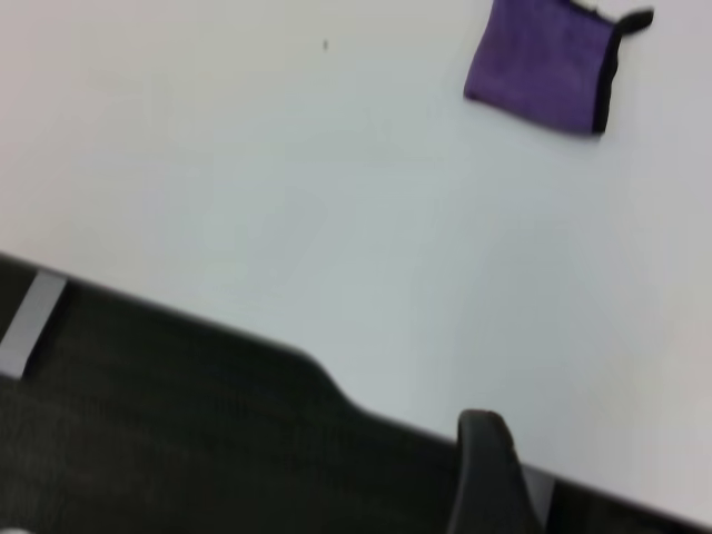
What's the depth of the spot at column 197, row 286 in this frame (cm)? roughly 48.4 centimetres
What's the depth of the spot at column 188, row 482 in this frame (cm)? roughly 124.2 centimetres
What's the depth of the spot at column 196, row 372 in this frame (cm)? roughly 131.0 centimetres
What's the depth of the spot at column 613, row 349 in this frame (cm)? roughly 46.0 centimetres
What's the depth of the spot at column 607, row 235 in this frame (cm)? roughly 48.9 centimetres
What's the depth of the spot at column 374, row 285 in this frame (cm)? roughly 48.1 centimetres
